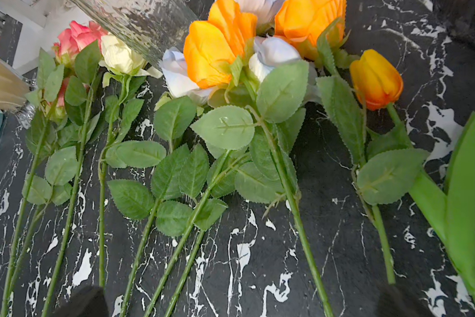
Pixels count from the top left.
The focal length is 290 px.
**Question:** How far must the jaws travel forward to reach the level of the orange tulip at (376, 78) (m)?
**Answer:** 0.152 m from the fingertips.

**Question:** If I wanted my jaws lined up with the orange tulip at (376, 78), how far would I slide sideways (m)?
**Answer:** Best guess: 0.100 m right.

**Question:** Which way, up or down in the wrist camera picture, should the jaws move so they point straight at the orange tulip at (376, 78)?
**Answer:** Needs to go up.

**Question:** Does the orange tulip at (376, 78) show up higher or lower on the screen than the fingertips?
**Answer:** In the picture, the orange tulip at (376, 78) appears higher than the fingertips.

